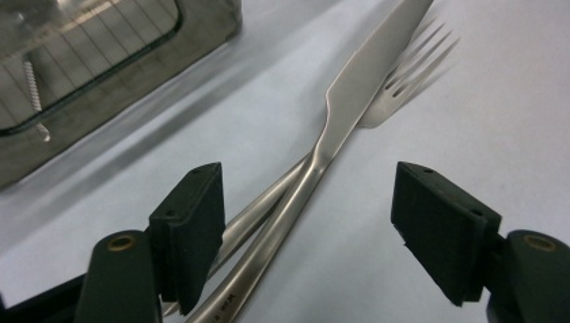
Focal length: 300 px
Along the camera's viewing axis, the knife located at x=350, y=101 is 143 mm out.
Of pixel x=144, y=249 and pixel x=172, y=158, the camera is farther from pixel x=172, y=158.
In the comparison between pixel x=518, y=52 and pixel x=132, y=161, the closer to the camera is pixel x=132, y=161.
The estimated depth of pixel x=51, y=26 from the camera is 152 mm.
